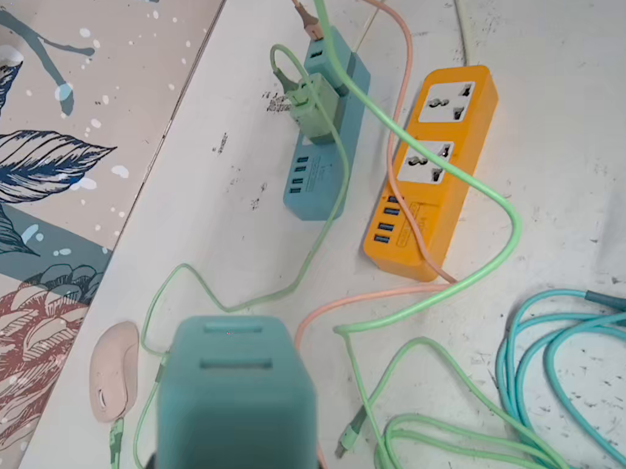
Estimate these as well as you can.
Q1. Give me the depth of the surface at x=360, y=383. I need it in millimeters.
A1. 313 millimeters or so.

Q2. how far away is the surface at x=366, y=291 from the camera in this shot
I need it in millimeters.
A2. About 349 millimeters.

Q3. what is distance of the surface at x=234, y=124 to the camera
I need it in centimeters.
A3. Looks like 53.3 centimeters.

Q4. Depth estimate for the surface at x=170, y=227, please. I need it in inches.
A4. Estimated at 20.3 inches.

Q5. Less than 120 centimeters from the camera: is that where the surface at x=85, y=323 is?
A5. Yes.

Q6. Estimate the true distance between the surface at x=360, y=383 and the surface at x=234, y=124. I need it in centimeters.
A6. Looks like 35.4 centimeters.

